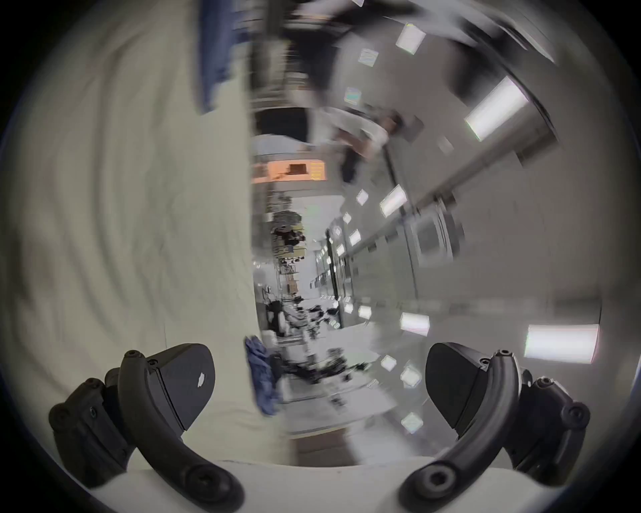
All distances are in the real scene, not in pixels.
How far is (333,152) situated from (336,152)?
0.122m

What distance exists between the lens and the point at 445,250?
2900mm

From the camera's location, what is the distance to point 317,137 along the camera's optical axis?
4.205 ft

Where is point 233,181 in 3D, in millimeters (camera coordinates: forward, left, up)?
(663, 345, 300)

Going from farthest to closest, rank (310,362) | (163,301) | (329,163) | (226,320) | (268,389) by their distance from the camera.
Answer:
(329,163) > (310,362) > (268,389) > (226,320) > (163,301)

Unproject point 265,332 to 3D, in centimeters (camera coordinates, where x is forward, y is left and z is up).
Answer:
(315.1, 97.8, -135.1)

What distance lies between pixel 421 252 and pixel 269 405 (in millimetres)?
3808

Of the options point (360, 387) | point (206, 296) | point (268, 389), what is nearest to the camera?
point (206, 296)

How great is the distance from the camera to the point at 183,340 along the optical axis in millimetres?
248

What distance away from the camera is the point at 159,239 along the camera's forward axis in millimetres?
221

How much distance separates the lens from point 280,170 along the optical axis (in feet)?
22.988

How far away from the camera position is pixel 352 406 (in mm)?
2341

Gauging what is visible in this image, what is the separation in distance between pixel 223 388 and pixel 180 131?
55.3 cm

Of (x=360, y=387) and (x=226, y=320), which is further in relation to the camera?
(x=360, y=387)

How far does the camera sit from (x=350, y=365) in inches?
101.94

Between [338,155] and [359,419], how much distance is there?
8.653 m

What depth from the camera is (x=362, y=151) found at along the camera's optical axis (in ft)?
4.034

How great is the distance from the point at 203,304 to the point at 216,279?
11.4 centimetres

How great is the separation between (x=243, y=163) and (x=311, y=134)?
2.239ft

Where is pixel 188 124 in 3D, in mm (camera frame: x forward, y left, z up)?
(258, 267, 268)

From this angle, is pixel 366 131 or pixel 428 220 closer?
pixel 366 131

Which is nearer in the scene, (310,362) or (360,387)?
(360,387)

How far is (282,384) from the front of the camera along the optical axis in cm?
208.0
